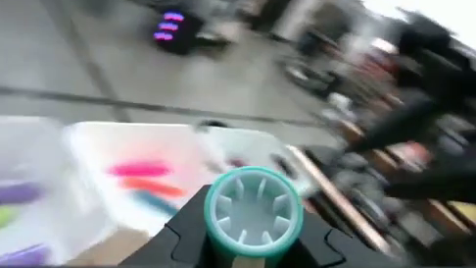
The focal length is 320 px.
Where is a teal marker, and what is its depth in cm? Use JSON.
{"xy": [254, 208], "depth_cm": 7.4}
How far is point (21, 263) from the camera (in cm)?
25.9
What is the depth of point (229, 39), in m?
4.136
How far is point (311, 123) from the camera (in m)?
4.242
